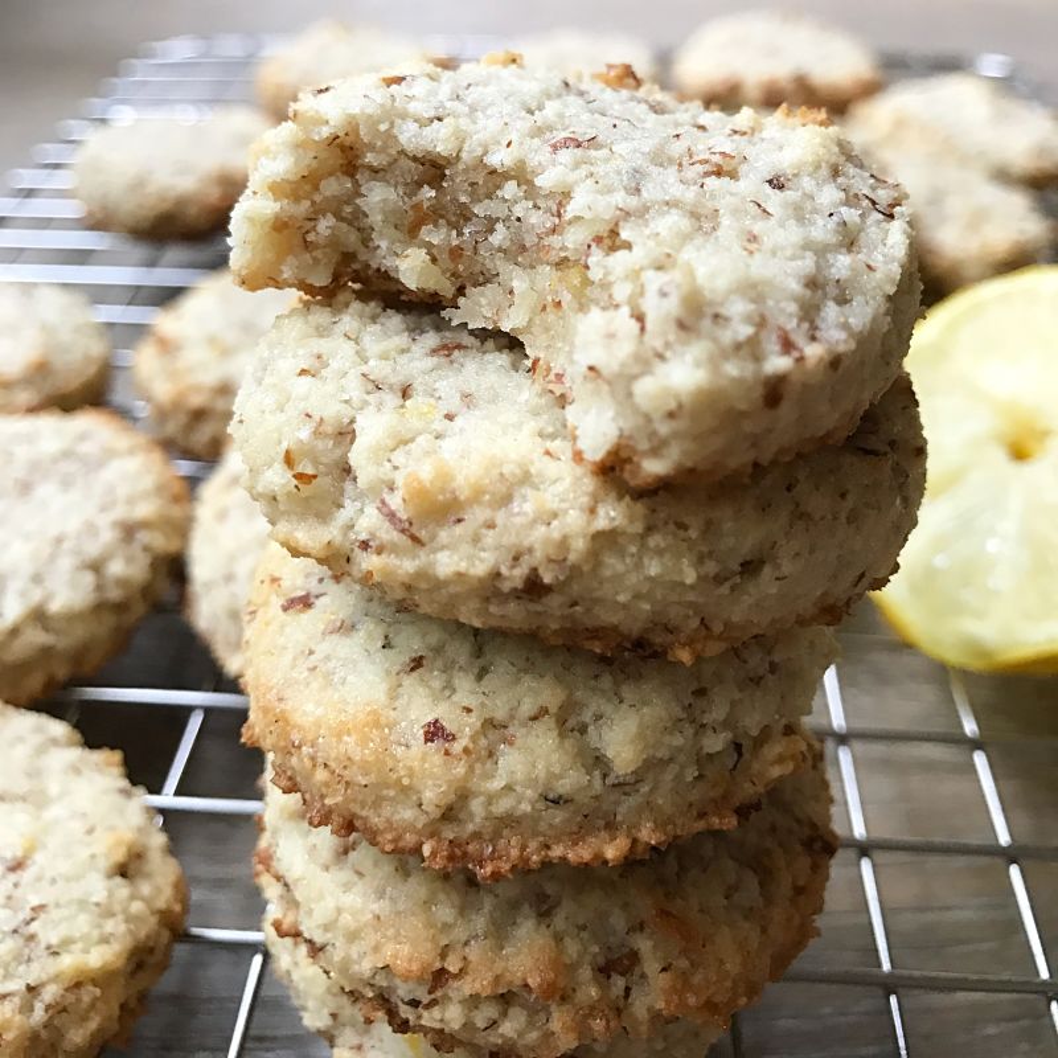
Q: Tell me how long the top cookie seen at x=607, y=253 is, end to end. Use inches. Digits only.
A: 2.1
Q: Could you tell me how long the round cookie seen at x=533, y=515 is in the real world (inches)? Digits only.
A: 2.1
